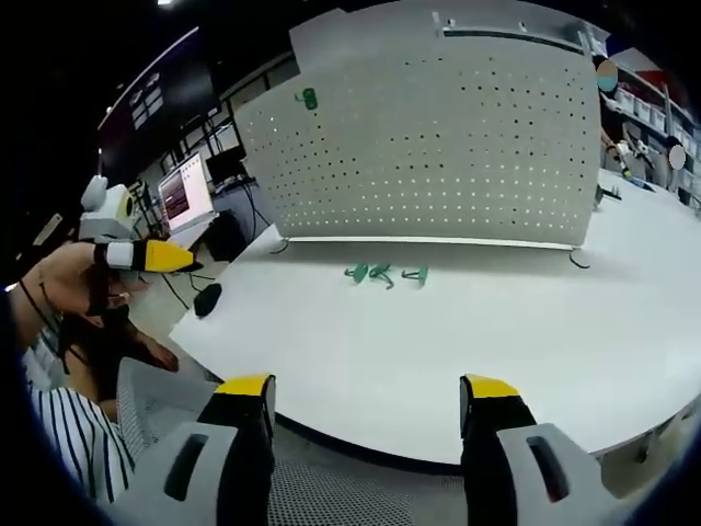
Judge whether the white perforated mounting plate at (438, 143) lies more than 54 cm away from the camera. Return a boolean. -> false
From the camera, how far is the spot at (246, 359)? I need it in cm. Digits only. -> 31.4
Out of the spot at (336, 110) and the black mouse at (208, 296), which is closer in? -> spot at (336, 110)
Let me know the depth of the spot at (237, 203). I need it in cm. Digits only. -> 229.9
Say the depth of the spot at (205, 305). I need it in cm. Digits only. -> 43.0
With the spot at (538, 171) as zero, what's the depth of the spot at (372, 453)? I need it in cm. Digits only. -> -8.4
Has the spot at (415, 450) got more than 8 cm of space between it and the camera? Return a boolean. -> true
